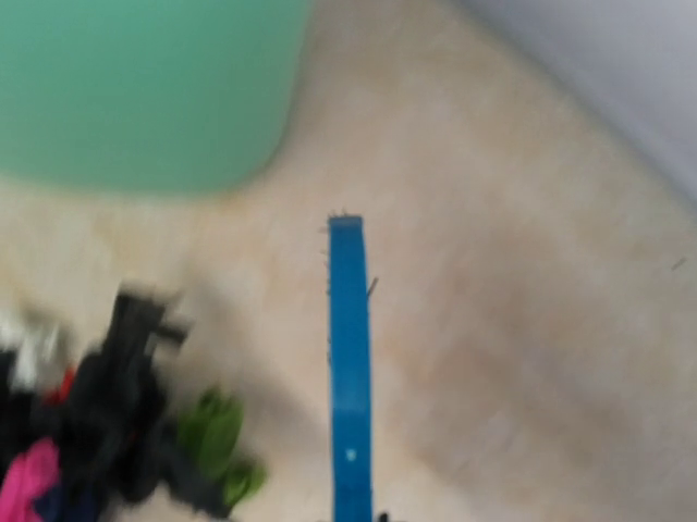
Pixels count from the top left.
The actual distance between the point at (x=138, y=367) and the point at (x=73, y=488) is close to 2.0 inches.
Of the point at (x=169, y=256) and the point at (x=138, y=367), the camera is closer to the point at (x=138, y=367).
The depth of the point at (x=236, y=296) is 9.9 inches.
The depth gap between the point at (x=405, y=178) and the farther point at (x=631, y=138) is 1.7 inches.
